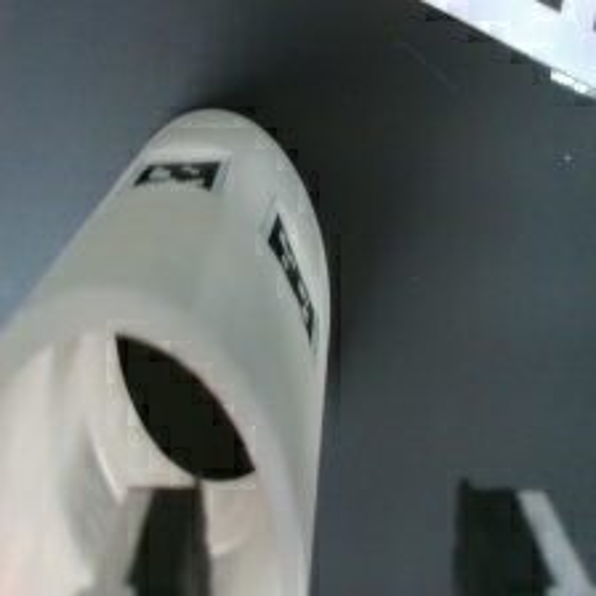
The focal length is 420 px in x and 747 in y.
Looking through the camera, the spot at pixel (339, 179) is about 16 cm away.
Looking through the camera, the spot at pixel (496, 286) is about 17 cm away.
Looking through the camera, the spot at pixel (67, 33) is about 15 cm away.
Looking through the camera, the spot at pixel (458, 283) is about 17 cm away.
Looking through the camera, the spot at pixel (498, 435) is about 18 cm away.
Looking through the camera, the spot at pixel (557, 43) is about 16 cm away.
